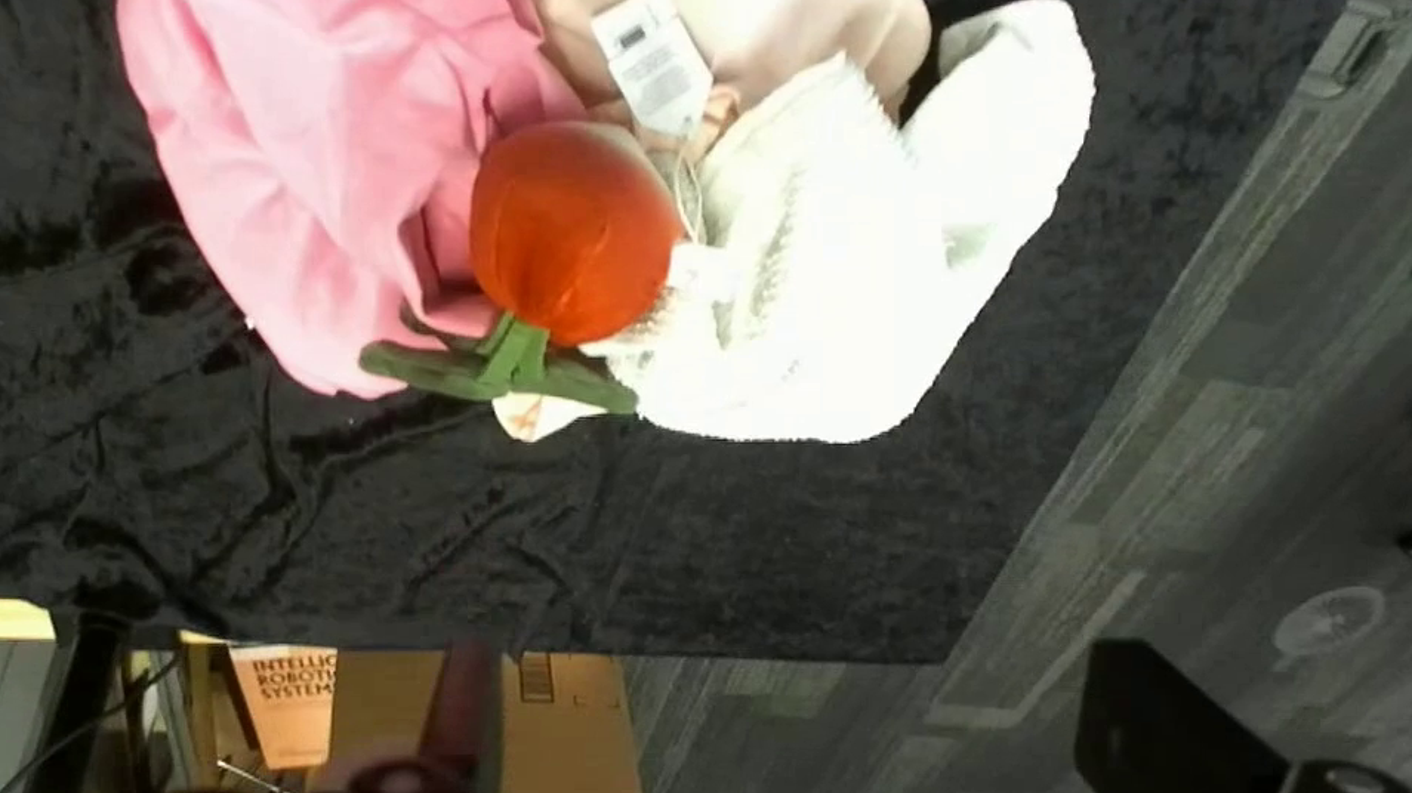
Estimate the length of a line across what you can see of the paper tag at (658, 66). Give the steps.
Real span ≈ 3.2 cm
Edge pixels: (619, 87), (695, 47)
Span in the image = √((695 − 619)² + (87 − 47)²) = 86 px
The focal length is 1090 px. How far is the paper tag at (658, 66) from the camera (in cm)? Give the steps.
Depth = focal length × real span / span in the image = 1090 × 3.2 / 86 = 40.6 cm
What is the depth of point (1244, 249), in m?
1.603
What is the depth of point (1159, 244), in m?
0.572
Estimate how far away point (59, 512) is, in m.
0.629
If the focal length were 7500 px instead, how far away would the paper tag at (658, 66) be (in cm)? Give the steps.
Depth = focal length × real span / span in the image = 7500 × 3.2 / 86 = 279.1 cm
